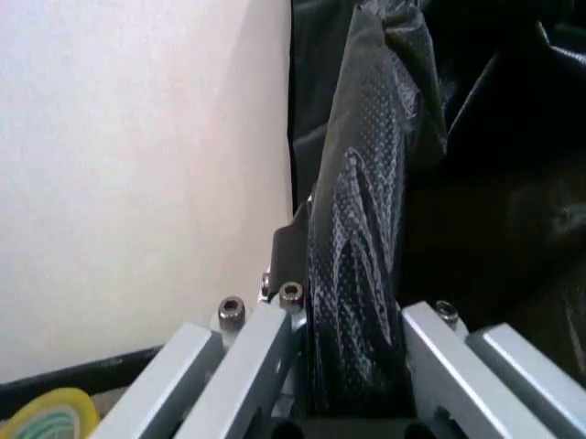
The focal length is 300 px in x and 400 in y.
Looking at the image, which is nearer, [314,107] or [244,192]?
[314,107]

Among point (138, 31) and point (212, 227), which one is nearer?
point (138, 31)

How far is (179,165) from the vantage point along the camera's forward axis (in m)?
0.364

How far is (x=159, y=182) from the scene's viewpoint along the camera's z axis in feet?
1.207

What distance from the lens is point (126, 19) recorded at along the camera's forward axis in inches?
11.62

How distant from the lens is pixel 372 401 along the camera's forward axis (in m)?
0.083

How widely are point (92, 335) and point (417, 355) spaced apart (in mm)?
500

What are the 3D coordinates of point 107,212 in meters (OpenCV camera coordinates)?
(-0.229, -0.007, 0.369)

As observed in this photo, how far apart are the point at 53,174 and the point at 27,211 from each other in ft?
0.167

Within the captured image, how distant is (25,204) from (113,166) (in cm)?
10.8

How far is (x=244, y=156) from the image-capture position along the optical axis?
1.240ft

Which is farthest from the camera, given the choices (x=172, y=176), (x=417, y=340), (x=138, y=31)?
(x=172, y=176)

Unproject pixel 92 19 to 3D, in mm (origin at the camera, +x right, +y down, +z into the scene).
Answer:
(-195, -148, 289)

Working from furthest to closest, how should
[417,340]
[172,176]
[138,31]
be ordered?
[172,176] > [138,31] > [417,340]

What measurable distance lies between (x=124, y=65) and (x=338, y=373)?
0.333 metres

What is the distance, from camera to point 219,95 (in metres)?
0.342

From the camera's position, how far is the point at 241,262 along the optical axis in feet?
1.461

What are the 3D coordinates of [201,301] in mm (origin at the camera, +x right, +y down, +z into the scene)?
(-137, 94, 457)

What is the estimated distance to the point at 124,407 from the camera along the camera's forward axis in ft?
0.205

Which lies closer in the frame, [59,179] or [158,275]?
[59,179]

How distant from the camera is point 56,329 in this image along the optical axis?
42.3 centimetres

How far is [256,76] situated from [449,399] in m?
0.325

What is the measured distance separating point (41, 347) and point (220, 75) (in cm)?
39.9
